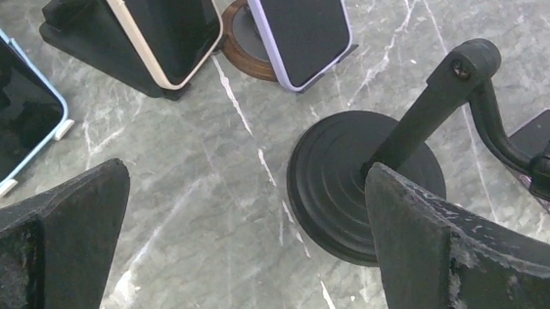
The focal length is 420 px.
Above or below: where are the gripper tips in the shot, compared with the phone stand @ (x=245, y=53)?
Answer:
below
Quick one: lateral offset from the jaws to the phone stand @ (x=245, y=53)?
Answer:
0.010m left
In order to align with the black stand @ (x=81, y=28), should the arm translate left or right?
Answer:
left
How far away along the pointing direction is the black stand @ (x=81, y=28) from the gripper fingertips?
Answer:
0.177m
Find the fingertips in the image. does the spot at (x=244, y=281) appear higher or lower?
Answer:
lower
